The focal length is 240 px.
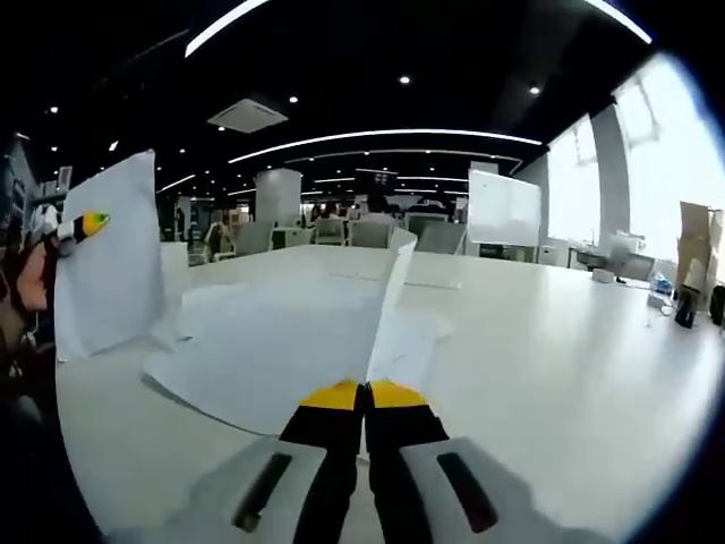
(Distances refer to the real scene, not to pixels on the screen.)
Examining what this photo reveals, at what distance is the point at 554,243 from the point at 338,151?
4.787 meters

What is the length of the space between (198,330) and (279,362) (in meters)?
0.136

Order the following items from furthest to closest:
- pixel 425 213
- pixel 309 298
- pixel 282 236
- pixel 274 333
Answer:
pixel 282 236 > pixel 425 213 > pixel 309 298 > pixel 274 333

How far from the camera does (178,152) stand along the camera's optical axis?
137.92 inches

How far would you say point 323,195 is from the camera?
5.292 metres

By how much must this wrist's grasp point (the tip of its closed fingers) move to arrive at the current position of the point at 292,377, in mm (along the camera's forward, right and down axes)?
(55, -71, 31)

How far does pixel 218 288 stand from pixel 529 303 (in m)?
0.616

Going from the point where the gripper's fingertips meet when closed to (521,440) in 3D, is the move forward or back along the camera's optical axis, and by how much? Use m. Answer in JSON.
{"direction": "back", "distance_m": 0.023}

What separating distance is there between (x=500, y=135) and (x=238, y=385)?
473.5cm

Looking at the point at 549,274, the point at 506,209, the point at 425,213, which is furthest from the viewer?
the point at 425,213

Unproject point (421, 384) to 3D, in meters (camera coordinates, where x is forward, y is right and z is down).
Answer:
(0.179, 0.049, 0.091)

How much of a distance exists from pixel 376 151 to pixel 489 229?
3965 mm

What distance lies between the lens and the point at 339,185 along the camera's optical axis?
17.002 ft

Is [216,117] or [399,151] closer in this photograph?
[216,117]

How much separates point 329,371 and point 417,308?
20.1 cm

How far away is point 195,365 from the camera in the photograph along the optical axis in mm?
174

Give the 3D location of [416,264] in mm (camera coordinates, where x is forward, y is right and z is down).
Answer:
(726, 165, -34)

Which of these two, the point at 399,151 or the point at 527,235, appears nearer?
the point at 527,235

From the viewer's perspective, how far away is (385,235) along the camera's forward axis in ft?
7.975

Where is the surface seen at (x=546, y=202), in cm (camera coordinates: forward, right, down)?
(337.9, 348.0, -138.9)

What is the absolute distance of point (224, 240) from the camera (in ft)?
7.850

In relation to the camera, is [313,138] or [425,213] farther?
[313,138]

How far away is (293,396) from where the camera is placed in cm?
16.0

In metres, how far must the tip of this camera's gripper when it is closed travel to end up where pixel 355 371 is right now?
0.079

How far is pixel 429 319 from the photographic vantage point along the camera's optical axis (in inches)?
12.59

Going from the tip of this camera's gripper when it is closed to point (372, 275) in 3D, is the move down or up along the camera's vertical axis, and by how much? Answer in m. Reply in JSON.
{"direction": "up", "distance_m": 0.054}

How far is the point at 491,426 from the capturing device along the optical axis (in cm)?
12.3
